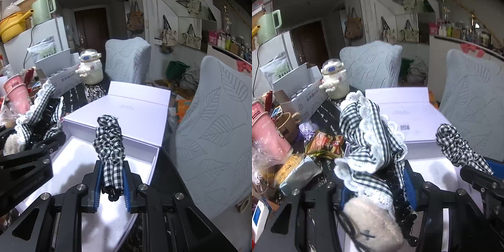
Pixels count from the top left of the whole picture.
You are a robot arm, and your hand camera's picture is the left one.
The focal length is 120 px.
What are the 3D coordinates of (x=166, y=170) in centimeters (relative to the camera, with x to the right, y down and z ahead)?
(8.5, 8.9, 22.3)

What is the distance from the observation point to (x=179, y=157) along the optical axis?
0.42m

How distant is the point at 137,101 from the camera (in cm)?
38.1

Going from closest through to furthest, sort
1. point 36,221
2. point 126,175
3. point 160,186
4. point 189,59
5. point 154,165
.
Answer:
1. point 36,221
2. point 126,175
3. point 154,165
4. point 160,186
5. point 189,59

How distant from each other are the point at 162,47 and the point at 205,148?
1.75m

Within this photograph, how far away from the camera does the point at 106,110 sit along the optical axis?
0.29 meters

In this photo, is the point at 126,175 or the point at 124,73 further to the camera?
the point at 124,73

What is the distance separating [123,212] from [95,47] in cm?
381.2

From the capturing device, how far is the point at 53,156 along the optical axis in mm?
233

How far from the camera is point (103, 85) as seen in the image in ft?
1.63

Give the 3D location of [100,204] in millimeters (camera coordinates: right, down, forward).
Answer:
(-41, 136, 170)

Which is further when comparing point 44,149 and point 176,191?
point 176,191

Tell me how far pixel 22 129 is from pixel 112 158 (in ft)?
0.37

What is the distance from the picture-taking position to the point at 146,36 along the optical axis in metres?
1.37

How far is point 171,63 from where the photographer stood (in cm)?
158.7

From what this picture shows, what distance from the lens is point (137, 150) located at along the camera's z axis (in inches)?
8.62

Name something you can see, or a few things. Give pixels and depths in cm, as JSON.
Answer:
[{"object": "checked scrunchie", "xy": [109, 135], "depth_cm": 12.7}, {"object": "open lavender box", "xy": [83, 155], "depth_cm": 24.4}]

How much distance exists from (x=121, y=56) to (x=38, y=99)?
515 millimetres
